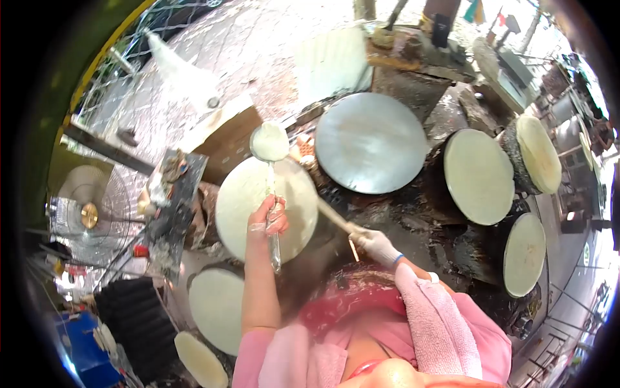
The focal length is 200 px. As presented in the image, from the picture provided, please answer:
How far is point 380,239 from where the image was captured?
51.3 centimetres

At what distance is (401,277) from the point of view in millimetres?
337

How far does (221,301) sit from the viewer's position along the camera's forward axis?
0.569 meters

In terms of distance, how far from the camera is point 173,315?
146.7cm

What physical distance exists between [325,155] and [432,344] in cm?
61.4

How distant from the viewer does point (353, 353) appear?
0.202 m

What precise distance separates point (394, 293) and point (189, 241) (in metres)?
0.954

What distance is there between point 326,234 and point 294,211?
0.687 meters

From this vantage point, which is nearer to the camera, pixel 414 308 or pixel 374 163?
pixel 414 308

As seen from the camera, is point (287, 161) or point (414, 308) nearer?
point (414, 308)

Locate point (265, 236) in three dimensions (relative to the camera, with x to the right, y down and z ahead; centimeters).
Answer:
(-10.9, 5.4, 35.1)

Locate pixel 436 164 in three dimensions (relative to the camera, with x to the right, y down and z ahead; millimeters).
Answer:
(435, -163, 677)

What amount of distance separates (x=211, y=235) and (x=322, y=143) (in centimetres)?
65.5

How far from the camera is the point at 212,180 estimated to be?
1.541 metres

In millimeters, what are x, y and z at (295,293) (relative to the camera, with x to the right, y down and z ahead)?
(-199, 591, 1257)

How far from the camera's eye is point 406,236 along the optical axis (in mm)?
1330

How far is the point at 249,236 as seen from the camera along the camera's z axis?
0.356 m

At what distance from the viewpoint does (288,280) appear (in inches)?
47.55

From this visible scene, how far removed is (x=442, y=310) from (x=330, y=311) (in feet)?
0.626

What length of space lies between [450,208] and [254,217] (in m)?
0.684
